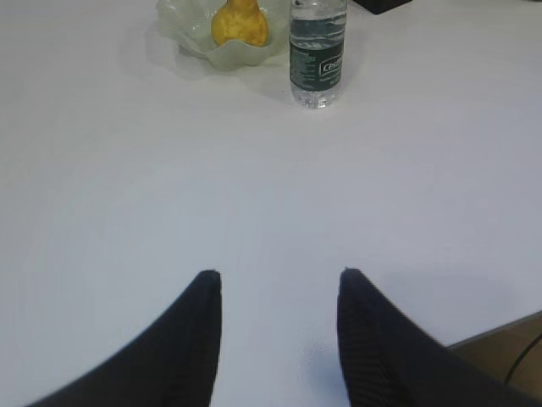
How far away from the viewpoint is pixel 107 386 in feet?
0.218

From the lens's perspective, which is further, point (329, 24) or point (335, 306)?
point (329, 24)

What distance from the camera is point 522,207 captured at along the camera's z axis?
15.68 inches

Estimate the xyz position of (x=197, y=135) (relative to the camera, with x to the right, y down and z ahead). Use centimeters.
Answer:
(-8.7, -6.5, 49.1)

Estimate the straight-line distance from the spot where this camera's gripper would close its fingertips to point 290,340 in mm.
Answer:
231

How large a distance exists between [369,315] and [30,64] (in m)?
0.670

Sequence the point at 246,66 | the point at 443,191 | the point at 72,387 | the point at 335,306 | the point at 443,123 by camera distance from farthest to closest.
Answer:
the point at 246,66, the point at 443,123, the point at 443,191, the point at 335,306, the point at 72,387

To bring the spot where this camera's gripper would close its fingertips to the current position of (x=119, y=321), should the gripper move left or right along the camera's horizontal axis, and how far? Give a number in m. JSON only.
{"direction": "left", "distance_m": 0.130}

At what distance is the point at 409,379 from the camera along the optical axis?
68mm

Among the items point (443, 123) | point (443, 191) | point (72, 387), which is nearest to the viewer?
point (72, 387)

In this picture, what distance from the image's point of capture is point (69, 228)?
41.9 centimetres

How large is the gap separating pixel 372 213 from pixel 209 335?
1.063 feet

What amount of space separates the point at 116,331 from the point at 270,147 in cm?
24.2

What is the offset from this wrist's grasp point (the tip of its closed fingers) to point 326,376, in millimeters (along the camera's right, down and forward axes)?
(39, 108, 194)

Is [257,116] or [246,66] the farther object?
[246,66]

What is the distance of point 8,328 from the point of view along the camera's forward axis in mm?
358

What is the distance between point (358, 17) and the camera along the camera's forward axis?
2.057 ft

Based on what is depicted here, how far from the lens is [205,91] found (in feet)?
1.776

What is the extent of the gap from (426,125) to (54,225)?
0.412m

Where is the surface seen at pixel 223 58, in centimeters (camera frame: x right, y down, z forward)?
(-6.1, -16.7, 53.2)

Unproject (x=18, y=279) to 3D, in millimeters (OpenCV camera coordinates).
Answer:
(-233, 82, 387)

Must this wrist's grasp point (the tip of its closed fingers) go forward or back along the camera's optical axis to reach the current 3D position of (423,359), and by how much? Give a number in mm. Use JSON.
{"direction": "back", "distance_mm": 46}

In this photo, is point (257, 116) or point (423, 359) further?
point (257, 116)

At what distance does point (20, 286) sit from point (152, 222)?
0.127 metres

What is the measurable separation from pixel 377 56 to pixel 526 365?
0.402 m

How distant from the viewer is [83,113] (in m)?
0.530

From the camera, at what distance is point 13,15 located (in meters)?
0.700
